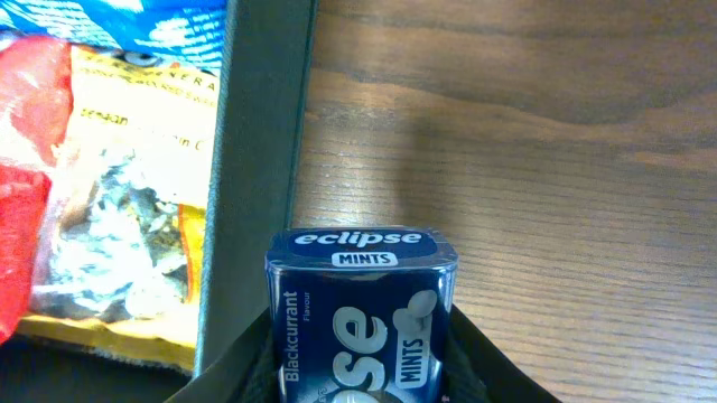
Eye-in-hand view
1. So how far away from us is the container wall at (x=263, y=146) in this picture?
13cm, roughly.
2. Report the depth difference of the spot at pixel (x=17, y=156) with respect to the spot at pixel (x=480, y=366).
Around 8cm deeper.
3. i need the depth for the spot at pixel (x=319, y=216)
17cm, roughly.
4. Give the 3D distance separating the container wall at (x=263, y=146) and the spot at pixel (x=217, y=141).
They're about 3cm apart.
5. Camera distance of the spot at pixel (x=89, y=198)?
Depth: 15cm.
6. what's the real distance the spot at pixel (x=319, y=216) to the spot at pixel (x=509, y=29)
Straight line: 12cm.
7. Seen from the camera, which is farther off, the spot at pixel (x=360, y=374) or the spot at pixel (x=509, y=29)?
It's the spot at pixel (x=509, y=29).
